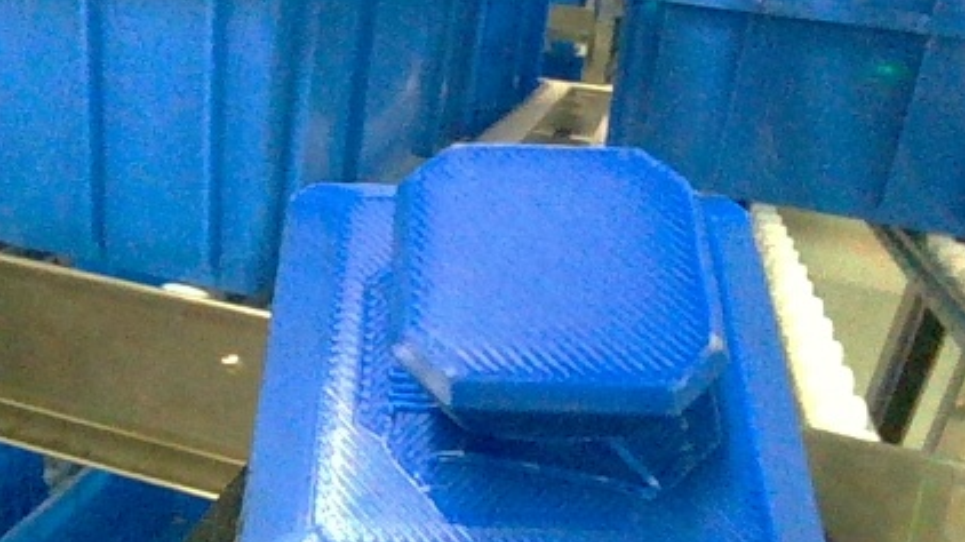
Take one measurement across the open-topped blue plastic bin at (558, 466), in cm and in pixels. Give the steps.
Actual size ≈ 4.2 cm
Opposite edges: (250, 466), (806, 466)
Apparent size = 806 − 250 = 556 px
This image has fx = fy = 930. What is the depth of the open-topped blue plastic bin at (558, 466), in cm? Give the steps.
Depth = focal length × actual size / apparent size = 930 × 4.2 / 556 = 7.0 cm
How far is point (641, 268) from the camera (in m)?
0.068
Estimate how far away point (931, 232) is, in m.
0.784
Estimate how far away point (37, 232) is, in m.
0.486
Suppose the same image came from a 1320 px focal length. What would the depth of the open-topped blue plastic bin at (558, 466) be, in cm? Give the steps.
Depth = focal length × actual size / apparent size = 1320 × 4.2 / 556 = 10.0 cm
